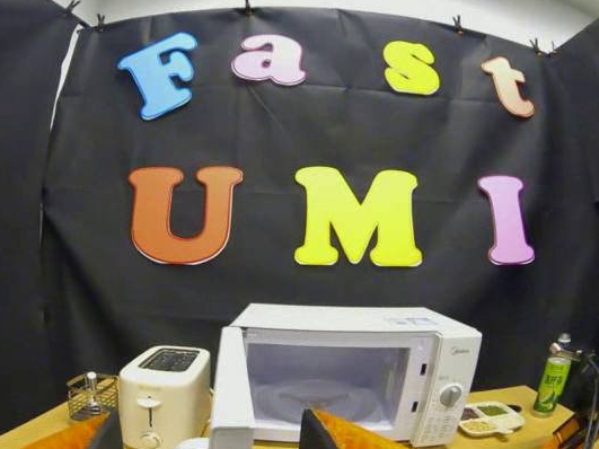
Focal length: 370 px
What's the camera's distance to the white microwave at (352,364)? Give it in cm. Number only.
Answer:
65.6
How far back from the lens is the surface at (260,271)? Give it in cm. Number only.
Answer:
95.4
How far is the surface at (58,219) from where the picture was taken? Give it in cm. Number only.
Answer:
86.1
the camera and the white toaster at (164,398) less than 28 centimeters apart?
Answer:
No.
